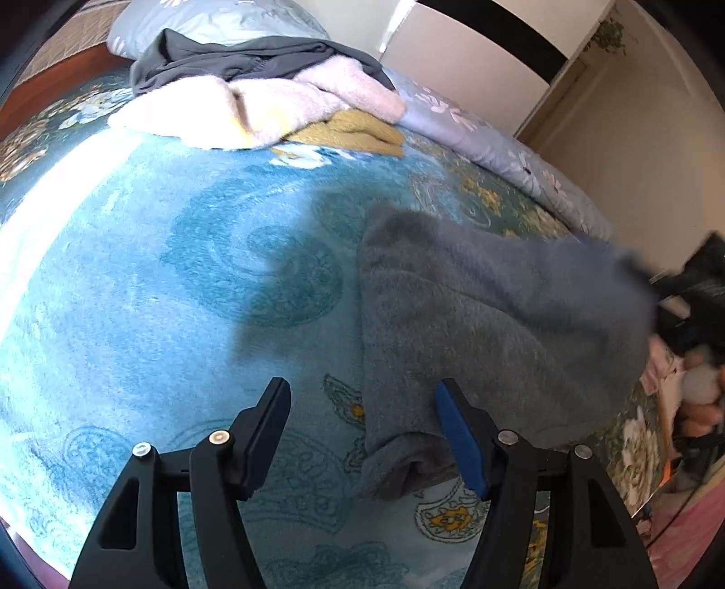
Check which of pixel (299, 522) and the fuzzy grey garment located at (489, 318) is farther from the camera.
The fuzzy grey garment located at (489, 318)
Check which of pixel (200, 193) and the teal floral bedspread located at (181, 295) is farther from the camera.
Pixel (200, 193)
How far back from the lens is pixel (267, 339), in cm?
16.5 cm
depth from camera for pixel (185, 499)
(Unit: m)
0.097 m
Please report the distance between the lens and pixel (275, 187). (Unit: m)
0.252 m
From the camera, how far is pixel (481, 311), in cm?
16.3 cm
